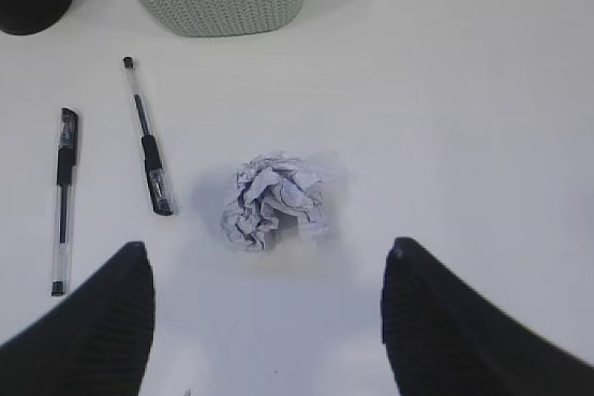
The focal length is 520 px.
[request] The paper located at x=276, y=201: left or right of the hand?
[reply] Right.
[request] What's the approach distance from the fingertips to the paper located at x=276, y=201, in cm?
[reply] Approx. 18.7 cm.
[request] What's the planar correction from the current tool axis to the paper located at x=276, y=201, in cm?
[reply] Right by 1.1 cm, down by 9.6 cm.
